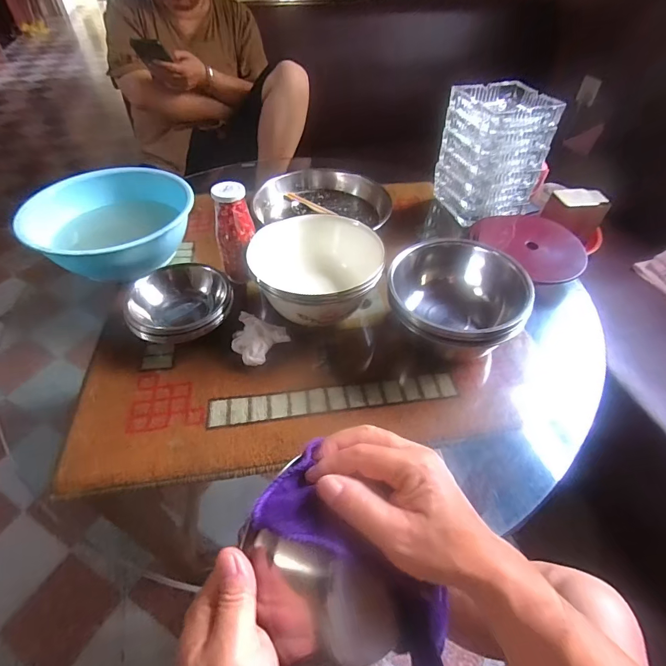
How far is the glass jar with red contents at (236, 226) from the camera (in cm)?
63.1
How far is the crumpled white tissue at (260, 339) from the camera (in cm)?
58.2
